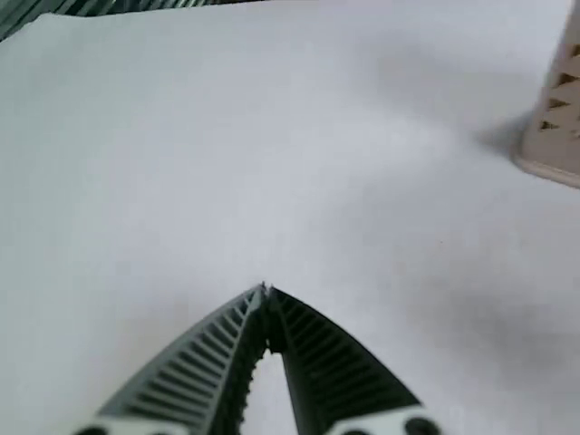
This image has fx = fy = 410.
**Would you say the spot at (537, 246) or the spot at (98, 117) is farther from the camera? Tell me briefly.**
The spot at (98, 117), it's more distant.

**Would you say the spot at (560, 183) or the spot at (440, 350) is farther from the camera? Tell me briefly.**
The spot at (560, 183), it's more distant.

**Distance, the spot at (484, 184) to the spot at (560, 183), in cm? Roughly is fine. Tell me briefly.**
It's about 4 centimeters.

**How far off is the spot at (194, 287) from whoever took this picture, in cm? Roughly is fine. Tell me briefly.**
25 centimeters or so.

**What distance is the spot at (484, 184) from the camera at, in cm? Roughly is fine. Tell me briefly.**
25 centimeters from the camera.

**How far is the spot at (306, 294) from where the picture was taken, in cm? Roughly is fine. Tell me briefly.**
Roughly 24 centimeters.

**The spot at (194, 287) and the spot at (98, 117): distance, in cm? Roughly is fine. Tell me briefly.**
Around 21 centimeters, point to point.

